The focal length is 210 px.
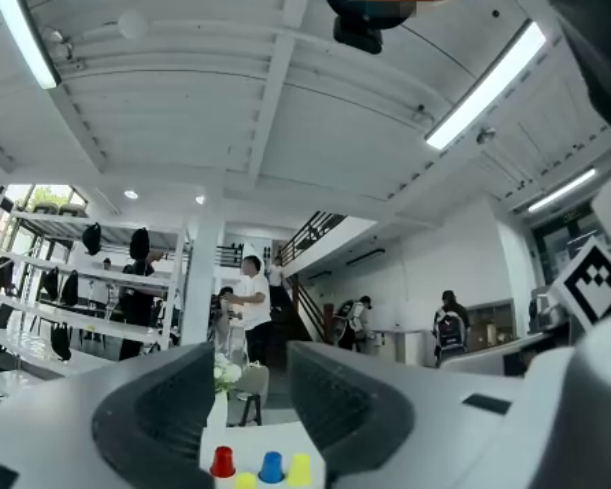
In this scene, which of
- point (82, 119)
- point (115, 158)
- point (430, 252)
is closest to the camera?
point (82, 119)

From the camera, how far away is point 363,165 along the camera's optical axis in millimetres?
2354

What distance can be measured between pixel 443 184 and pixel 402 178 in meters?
0.647

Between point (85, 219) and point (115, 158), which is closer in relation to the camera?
point (85, 219)

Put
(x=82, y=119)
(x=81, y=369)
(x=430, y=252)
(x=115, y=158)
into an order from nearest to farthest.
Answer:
(x=81, y=369) → (x=82, y=119) → (x=115, y=158) → (x=430, y=252)

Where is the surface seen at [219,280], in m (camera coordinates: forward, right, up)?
(6.264, -2.747, -1.191)

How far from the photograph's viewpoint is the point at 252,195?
2.365 metres

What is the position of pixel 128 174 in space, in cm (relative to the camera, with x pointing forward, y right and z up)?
(178.4, -204.4, 85.3)

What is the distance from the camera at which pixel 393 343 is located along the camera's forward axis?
12.571 feet

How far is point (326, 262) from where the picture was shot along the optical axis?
16.804 feet

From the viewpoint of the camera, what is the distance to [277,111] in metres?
1.616

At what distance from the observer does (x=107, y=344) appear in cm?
257.9

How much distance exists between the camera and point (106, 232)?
4.556 feet

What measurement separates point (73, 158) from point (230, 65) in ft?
8.148

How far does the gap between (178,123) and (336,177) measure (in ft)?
6.163

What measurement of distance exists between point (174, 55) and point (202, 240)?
1.665 metres

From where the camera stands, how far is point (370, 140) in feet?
6.572

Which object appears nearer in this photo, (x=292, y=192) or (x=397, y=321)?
(x=292, y=192)

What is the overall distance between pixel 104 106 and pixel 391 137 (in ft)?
9.236

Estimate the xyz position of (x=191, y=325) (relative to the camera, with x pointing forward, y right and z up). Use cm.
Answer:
(161.1, -100.6, -75.5)

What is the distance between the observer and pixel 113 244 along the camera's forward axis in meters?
1.622

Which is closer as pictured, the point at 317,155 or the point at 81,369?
the point at 81,369

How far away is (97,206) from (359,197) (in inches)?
303.31
